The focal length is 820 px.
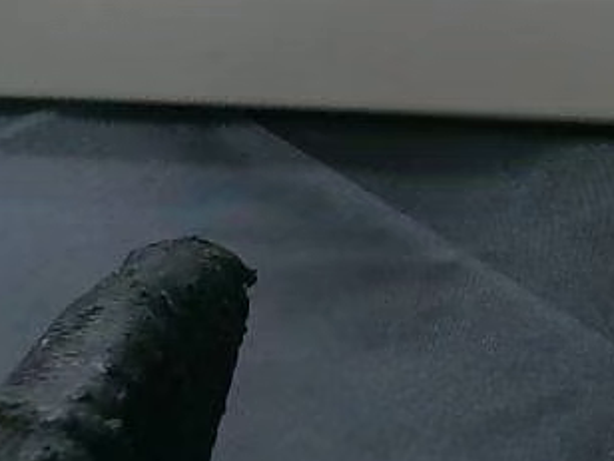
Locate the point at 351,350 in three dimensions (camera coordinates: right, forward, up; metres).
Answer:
(0.009, 0.147, -0.021)

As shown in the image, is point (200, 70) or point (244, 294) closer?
point (244, 294)

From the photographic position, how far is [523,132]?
178mm

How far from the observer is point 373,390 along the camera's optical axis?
0.140 meters

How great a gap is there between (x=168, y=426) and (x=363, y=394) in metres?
0.066

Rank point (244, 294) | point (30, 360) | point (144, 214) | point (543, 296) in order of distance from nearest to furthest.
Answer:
point (30, 360) → point (244, 294) → point (543, 296) → point (144, 214)

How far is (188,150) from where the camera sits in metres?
0.198

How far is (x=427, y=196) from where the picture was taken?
0.169 meters

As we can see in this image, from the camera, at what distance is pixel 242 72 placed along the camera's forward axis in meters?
0.195

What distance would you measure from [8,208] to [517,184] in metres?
0.115

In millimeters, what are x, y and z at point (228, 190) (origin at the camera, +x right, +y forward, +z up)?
(-17, 184, 9)

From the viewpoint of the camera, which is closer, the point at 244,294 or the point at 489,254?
the point at 244,294

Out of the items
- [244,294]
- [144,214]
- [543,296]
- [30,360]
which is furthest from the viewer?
[144,214]

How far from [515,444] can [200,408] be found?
6.1 centimetres

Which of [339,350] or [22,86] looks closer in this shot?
[339,350]

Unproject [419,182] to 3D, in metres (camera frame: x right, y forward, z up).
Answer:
(0.025, 0.173, 0.010)

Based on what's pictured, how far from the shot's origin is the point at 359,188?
0.176 metres

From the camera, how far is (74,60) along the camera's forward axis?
209 millimetres

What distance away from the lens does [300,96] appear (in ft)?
0.636

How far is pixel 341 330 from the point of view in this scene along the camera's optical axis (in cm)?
15.0

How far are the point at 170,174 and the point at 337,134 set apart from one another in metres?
0.040

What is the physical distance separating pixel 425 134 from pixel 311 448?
81mm

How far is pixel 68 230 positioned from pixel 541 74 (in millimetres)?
108
